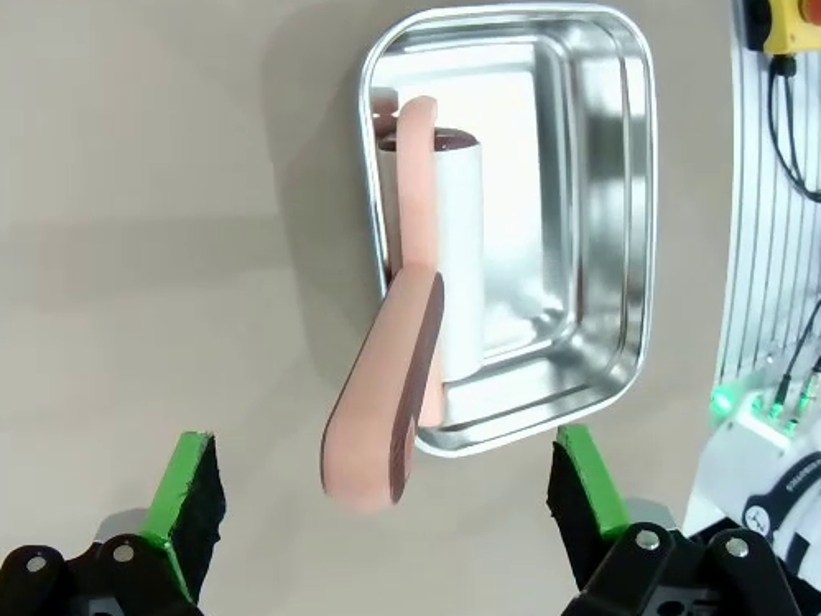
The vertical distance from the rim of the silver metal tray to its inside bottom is 56 millimetres.
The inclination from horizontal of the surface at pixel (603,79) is 87°.
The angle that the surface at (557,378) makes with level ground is 83°.
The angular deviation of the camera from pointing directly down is 29°.
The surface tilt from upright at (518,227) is 89°.
